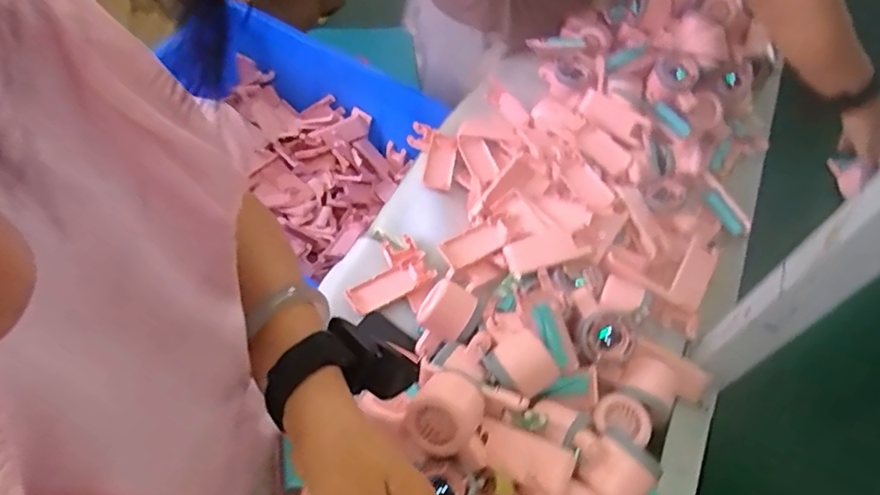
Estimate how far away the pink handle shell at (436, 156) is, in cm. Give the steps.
Edges: (432, 128), (432, 189)
Real size: about 8.3 cm
Size in the image = 189 - 128 = 61 px
Focal length: about 560 px
Distance from the camera = focal length * real size / size in the image = 560 * 8.3 / 61 = 76.2 cm
